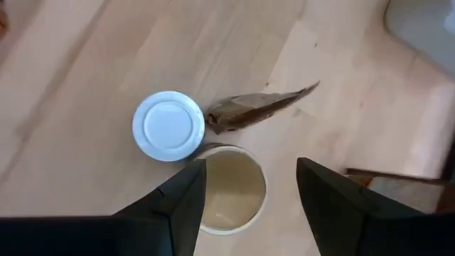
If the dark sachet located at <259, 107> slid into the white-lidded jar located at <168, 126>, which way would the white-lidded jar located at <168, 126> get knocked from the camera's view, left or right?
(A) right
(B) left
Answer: B
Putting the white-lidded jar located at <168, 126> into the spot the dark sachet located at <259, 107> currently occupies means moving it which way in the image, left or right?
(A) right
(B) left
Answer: A
